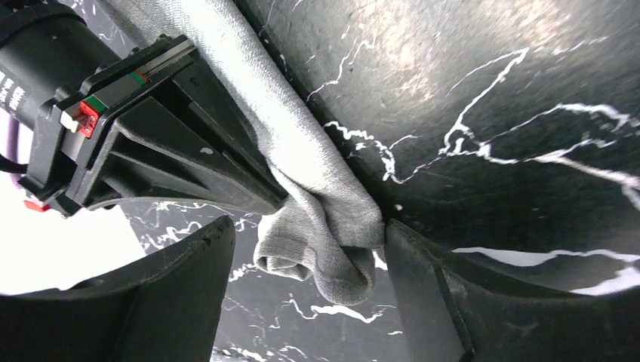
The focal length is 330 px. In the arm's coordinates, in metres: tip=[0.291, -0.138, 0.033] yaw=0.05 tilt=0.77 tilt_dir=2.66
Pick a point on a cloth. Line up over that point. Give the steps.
Cloth: pixel (318, 237)
Where the gripper would land: (312, 220)
Offset right in the picture ≈ 0.007 m
Offset up in the picture ≈ -0.004 m
Picture right, in the arm's axes = (cos(yaw), sin(yaw)) = (cos(0.05), sin(0.05)) = (0.999, 0.050)
Picture up, in the arm's axes = (-sin(yaw), cos(yaw)) = (-0.050, 0.999)
Move = offset right × picture right + offset up × picture up = 0.007 × (0.999, 0.050) + (-0.004) × (-0.050, 0.999) = (0.007, -0.004) m
New position = tip + move = (0.291, -0.138) + (0.007, -0.004) = (0.298, -0.142) m
Length of the move = √(0.007² + (-0.004)²) = 0.008 m
Lined up to begin with (within 0.02 m)? 0.008 < 0.02, so yes
